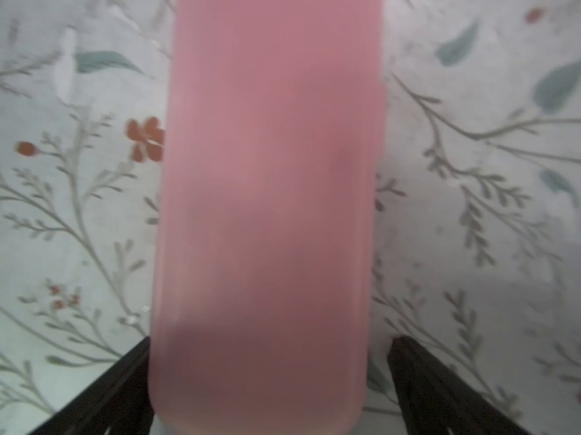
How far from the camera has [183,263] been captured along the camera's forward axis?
0.314 ft

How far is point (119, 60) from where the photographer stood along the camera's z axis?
0.330 feet

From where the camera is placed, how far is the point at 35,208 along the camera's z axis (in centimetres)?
9.6

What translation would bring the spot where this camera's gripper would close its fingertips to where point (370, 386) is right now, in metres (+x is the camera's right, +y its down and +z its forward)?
(0.037, 0.015, 0.007)

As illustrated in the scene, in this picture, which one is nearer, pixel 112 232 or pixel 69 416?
pixel 69 416

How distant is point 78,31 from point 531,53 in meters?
0.197

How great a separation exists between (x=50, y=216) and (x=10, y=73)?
0.062 metres

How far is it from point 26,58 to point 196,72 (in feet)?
0.246

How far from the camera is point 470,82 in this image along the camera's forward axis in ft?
0.358

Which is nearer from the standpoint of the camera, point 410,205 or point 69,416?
point 69,416

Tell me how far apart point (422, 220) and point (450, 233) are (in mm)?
13

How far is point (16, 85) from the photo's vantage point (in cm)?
9.8

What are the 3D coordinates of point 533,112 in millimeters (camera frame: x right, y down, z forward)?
(104, -42, 110)

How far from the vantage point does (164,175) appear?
9.9cm

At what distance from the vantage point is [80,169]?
98mm

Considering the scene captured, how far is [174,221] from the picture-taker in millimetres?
97

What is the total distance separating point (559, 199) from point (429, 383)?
0.094 m

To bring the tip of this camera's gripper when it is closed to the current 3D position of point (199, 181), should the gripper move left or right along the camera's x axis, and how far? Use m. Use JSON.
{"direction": "left", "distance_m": 0.033}

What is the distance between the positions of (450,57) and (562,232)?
84mm

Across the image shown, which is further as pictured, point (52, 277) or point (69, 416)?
point (52, 277)

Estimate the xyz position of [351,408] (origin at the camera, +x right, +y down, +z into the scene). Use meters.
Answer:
(0.024, 0.072, 0.101)

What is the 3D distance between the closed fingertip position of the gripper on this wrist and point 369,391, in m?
0.041

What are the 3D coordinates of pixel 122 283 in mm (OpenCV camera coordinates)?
(-70, 25, 97)

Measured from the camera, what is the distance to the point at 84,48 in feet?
0.328

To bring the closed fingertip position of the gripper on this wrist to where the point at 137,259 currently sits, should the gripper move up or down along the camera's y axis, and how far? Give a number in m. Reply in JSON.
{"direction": "up", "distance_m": 0.033}
